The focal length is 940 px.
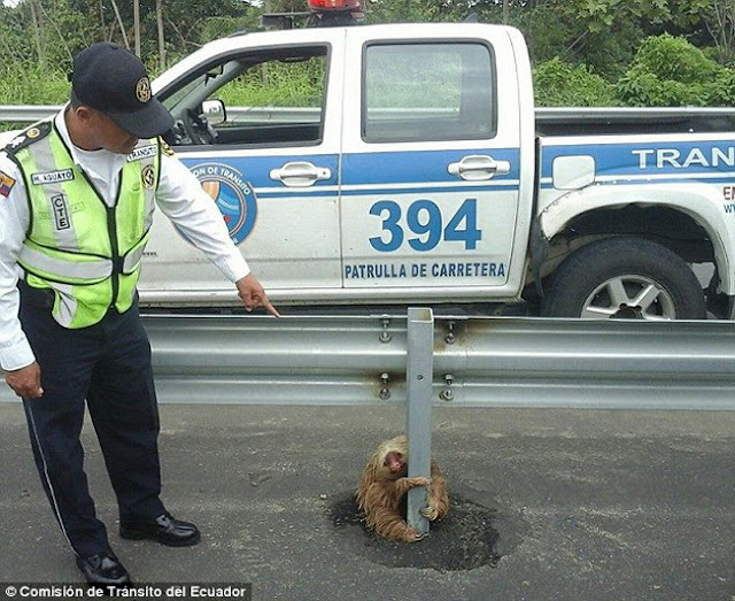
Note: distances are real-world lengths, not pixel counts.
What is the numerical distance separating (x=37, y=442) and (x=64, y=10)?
18318 millimetres

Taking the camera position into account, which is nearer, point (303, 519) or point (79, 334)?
point (79, 334)

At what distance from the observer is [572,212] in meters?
4.92

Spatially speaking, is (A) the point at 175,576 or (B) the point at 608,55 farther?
(B) the point at 608,55

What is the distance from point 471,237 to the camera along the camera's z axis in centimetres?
501

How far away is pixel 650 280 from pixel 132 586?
10.5 feet

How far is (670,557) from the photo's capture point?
3.38 m

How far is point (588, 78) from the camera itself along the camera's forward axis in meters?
13.4

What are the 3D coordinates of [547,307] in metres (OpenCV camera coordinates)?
(0.99, 0.04, 5.19)

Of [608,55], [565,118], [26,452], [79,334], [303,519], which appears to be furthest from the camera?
[608,55]

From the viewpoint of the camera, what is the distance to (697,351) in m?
3.28

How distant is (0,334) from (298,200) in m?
2.40

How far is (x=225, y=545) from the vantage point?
348 centimetres

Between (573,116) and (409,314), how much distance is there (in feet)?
12.4

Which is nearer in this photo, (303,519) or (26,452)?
(303,519)

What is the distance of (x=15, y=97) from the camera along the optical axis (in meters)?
11.7

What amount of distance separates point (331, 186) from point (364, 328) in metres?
1.79

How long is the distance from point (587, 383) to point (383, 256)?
1951mm

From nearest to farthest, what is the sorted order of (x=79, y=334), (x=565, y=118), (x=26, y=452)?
(x=79, y=334) → (x=26, y=452) → (x=565, y=118)

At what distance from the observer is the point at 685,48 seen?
13.3m

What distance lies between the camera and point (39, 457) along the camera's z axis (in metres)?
3.11

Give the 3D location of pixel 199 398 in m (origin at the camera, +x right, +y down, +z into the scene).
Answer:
(-0.61, 0.35, 3.40)

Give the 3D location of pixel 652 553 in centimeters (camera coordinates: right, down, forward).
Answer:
(103, 91, 341)
